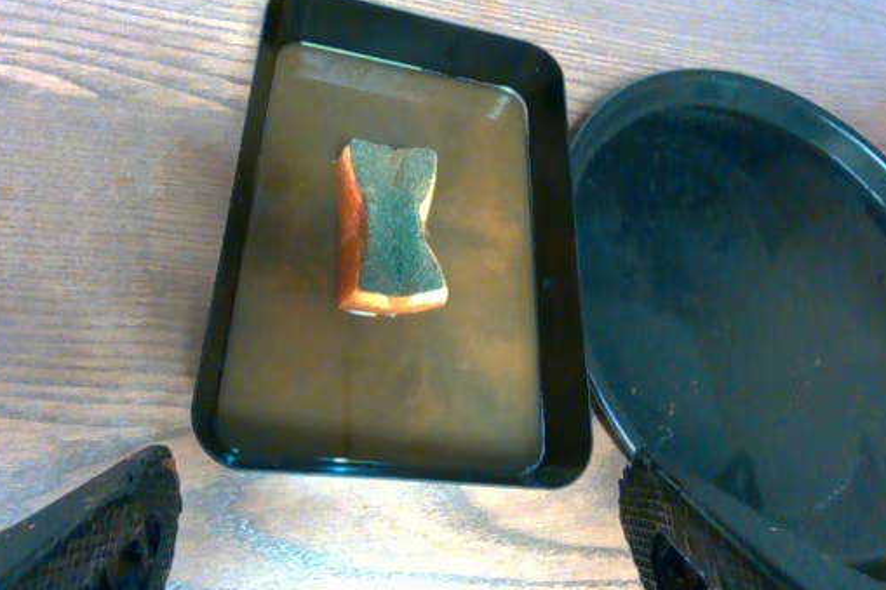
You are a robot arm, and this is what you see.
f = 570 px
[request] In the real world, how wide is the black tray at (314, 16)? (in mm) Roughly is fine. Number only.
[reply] 190
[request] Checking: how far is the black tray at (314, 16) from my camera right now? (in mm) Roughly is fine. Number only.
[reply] 347
